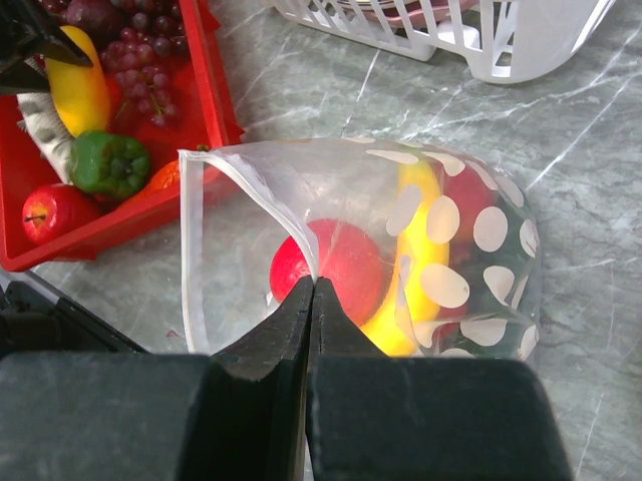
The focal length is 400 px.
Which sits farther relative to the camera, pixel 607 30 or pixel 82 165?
pixel 82 165

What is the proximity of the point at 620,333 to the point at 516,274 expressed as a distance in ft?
0.38

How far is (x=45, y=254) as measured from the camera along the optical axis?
1.310 feet

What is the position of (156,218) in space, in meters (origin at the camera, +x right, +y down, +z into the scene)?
(-0.185, -0.021, 0.422)

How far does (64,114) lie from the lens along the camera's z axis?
0.43 meters

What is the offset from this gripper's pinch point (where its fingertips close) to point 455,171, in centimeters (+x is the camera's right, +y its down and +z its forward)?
(8.5, -6.0, 9.8)

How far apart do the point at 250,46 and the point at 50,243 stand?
0.30m

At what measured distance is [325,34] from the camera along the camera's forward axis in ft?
1.38

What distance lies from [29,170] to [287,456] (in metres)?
0.54

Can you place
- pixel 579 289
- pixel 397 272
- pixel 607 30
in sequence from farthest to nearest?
pixel 607 30, pixel 579 289, pixel 397 272

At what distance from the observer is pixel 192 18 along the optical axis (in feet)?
1.25

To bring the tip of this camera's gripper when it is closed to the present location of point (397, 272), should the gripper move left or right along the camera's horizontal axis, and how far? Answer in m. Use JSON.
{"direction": "right", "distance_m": 0.042}

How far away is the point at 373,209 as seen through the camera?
0.20 m

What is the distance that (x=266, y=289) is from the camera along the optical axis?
397 millimetres

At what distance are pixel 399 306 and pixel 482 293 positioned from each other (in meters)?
0.06

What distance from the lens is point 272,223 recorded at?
405 mm

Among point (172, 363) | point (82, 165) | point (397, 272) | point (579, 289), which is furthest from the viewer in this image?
point (82, 165)

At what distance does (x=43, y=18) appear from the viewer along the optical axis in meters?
0.35

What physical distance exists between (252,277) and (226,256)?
0.130ft

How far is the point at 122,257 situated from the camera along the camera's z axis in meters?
0.47

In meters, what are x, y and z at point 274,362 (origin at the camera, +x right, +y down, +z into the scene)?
(-0.010, 0.023, 0.072)

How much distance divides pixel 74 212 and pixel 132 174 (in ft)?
0.25

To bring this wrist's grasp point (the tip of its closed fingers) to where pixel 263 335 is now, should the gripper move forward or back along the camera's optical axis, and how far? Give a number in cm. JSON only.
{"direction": "back", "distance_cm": 5.9}

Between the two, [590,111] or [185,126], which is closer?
[590,111]

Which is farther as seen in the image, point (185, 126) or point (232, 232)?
point (185, 126)

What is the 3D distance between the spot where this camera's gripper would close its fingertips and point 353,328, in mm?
55

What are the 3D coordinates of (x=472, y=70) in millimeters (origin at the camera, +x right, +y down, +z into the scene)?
(122, -142, 330)
